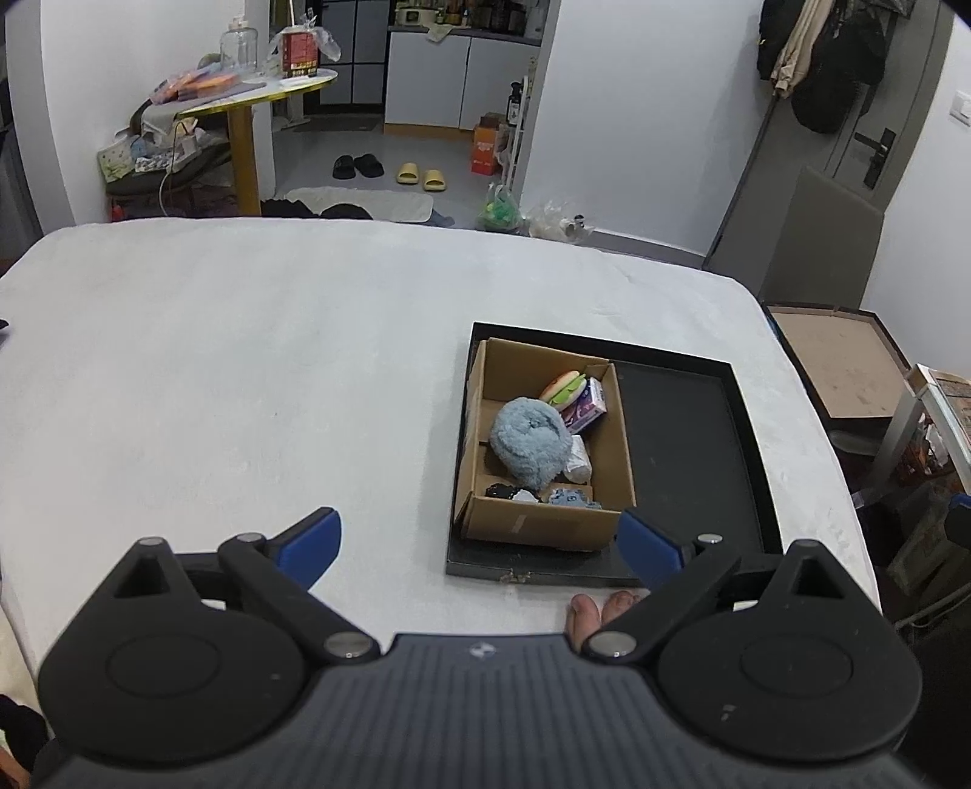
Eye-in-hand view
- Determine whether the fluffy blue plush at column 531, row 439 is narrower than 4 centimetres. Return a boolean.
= False
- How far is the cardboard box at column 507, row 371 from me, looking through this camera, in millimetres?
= 516
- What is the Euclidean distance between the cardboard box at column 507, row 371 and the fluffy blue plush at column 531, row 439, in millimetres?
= 101
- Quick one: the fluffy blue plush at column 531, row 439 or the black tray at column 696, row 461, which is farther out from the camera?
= black tray
